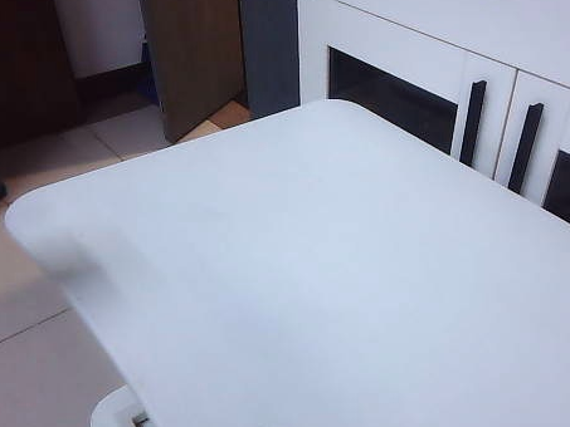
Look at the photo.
Camera distance of the brown board at (x=199, y=23)? Use a full sentence.
=> Seen from the camera, the brown board at (x=199, y=23) lies at a depth of 2198 millimetres.
Camera distance of pixel (x=487, y=234)? Use a full sentence.
=> Seen from the camera, pixel (x=487, y=234) lies at a depth of 567 millimetres.
Camera distance of pixel (x=191, y=393)? Use a full sentence.
=> Seen from the camera, pixel (x=191, y=393) lies at a depth of 427 millimetres.
Camera distance of pixel (x=3, y=354)? Use a full sentence.
=> Seen from the camera, pixel (x=3, y=354) lies at a depth of 1410 millimetres.
Camera distance of pixel (x=357, y=388)? Use a full sentence.
=> Seen from the camera, pixel (x=357, y=388) lies at a depth of 425 millimetres.
Camera distance of pixel (x=95, y=270)? Use a full sentence.
=> Seen from the camera, pixel (x=95, y=270) lies at a depth of 541 millimetres.
